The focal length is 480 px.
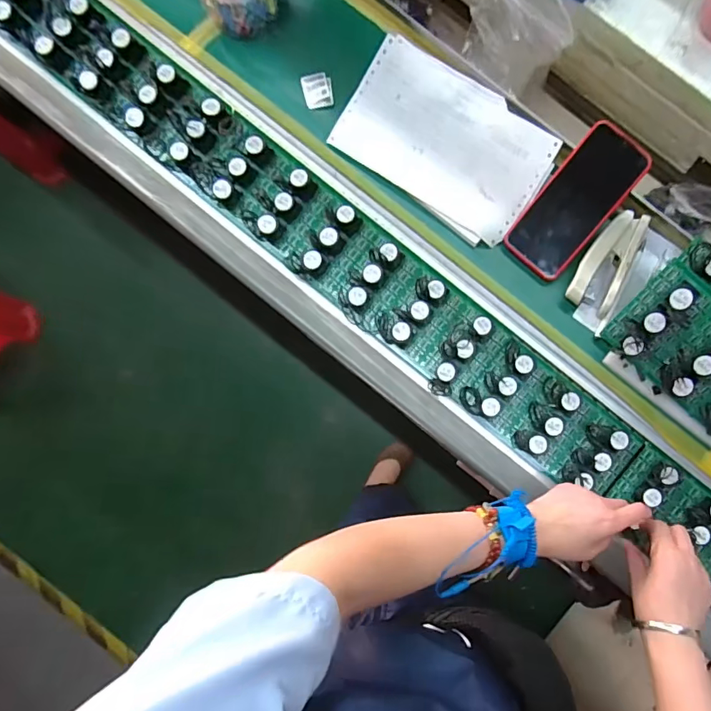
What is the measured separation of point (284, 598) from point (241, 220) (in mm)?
471

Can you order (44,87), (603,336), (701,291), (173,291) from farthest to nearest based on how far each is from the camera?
(173,291) > (44,87) > (603,336) > (701,291)

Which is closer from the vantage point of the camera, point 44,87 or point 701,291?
point 701,291

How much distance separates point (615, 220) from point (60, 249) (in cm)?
163.0

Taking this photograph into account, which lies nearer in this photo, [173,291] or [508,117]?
[508,117]

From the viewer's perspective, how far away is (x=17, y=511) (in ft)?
4.760

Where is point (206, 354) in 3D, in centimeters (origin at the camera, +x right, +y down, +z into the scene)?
(-41.7, 1.4, 148.9)

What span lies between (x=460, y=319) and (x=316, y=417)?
910 millimetres

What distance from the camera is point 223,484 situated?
1.387 metres

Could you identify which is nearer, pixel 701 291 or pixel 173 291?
pixel 701 291

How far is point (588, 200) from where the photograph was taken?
1.718ft

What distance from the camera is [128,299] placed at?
1594 millimetres

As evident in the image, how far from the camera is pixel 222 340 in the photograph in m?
1.496

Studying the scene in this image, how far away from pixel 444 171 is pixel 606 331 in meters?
0.265

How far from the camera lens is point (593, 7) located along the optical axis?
55.2 cm

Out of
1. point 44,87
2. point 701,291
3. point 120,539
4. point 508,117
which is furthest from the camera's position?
point 120,539

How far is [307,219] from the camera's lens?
0.617 m

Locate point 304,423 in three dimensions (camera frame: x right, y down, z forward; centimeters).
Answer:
(-13.9, 21.0, 141.7)

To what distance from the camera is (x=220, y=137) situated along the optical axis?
0.642 metres

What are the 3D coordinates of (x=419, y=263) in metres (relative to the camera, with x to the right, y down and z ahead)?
(0.082, -0.105, 0.586)

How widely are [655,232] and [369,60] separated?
38.7 cm

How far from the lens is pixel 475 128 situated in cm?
58.2

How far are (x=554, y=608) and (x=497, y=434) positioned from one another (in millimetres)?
883
